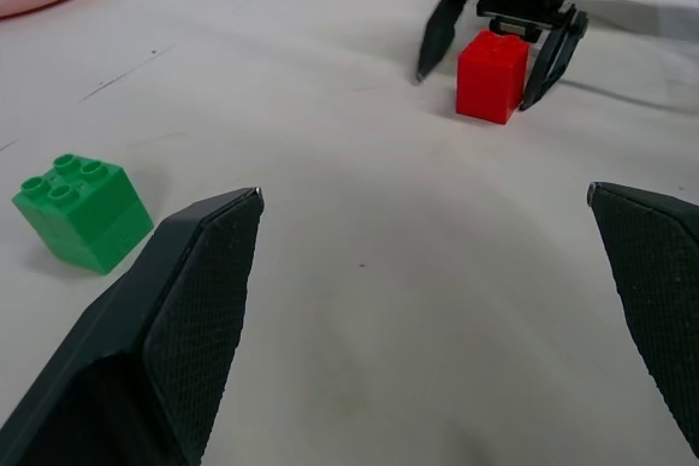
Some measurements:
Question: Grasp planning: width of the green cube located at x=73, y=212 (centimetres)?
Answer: 4.4

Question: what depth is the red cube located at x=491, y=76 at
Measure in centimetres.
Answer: 25.4

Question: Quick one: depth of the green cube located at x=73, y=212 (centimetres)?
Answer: 18.6

